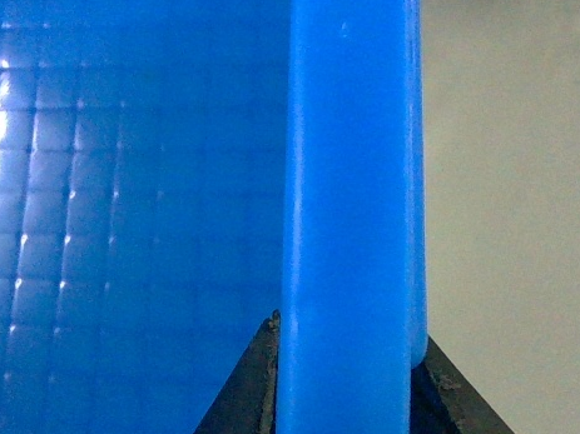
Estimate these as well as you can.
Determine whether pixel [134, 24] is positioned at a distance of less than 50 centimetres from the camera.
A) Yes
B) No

A

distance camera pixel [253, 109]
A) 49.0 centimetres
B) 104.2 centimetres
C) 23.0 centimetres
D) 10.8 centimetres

C

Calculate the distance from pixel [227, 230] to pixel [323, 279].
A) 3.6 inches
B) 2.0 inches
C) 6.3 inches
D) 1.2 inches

C

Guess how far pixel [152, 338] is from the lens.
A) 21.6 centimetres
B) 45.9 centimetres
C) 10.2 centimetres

A

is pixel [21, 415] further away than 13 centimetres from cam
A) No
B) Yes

B

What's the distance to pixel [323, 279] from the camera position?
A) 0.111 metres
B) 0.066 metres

B

